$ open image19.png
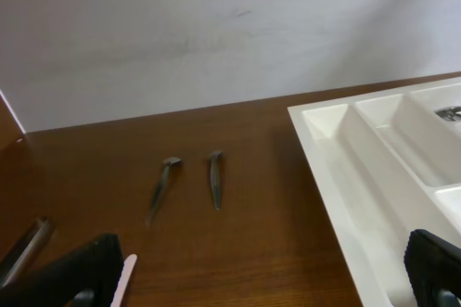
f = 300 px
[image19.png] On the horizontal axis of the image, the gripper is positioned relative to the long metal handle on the right.
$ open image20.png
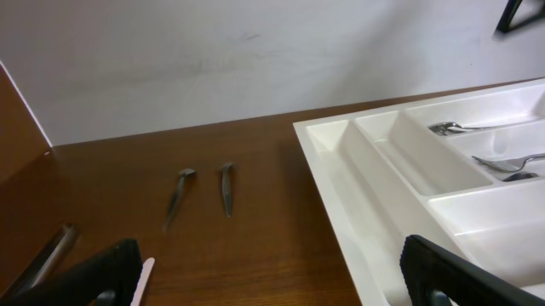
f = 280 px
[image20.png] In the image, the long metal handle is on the left.
